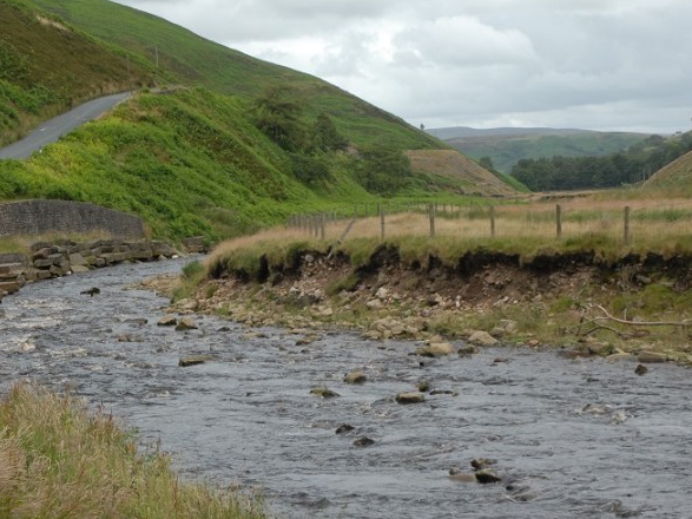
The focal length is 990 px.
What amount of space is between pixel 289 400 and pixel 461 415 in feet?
12.0

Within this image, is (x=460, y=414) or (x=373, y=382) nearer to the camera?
(x=460, y=414)

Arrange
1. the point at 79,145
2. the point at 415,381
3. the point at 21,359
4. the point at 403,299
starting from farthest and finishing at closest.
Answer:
the point at 79,145, the point at 403,299, the point at 21,359, the point at 415,381

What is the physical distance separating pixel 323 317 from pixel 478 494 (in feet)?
61.9

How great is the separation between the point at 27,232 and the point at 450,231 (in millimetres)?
28316

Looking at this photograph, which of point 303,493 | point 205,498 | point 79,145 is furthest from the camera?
point 79,145

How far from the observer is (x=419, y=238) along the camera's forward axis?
3304cm

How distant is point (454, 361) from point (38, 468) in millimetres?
14016

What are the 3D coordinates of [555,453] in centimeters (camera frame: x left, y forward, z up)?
(-299, 1398, -277)

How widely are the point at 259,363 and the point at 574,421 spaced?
953 cm

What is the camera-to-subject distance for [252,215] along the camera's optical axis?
249 feet

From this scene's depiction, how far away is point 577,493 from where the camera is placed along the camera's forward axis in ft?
39.6

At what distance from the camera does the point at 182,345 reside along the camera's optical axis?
89.0 feet

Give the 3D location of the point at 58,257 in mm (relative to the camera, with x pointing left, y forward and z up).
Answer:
(14915, 51641, 83)

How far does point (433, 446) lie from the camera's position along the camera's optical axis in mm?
14709

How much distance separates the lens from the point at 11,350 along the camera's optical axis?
25664 mm

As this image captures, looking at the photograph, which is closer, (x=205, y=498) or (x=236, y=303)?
(x=205, y=498)

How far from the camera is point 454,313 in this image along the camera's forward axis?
92.7ft

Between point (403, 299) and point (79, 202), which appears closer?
point (403, 299)

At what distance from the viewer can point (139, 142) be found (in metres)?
78.9

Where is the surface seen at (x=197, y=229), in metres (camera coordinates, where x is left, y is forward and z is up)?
(10.37, 69.38, 2.09)

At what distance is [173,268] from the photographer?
54131mm

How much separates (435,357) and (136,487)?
13495mm
